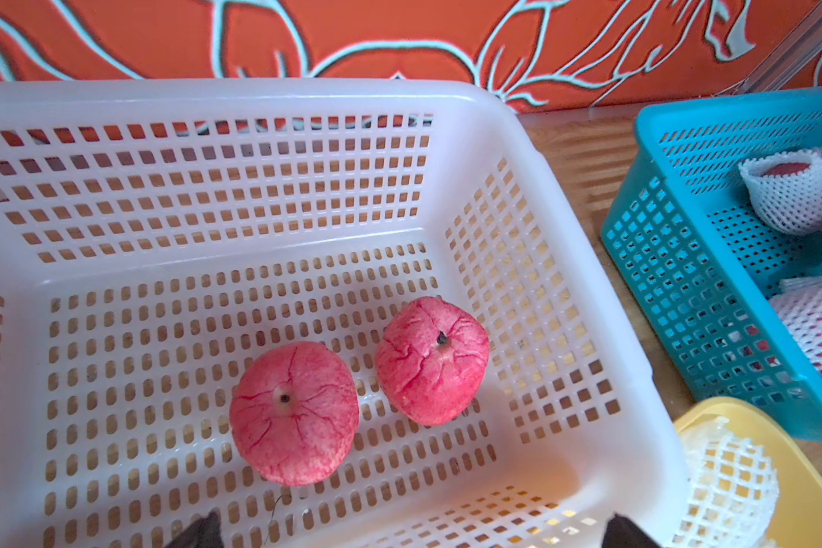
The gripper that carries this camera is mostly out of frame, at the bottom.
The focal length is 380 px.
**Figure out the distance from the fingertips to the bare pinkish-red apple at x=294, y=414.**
106 millimetres

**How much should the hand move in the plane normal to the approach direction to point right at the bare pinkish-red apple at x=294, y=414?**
left by 57 millimetres, down by 34 millimetres

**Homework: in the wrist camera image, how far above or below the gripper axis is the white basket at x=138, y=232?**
up by 25 millimetres

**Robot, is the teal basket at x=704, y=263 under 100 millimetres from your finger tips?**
no

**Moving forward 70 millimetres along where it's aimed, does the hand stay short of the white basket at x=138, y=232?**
yes

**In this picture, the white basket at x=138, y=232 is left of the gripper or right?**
left

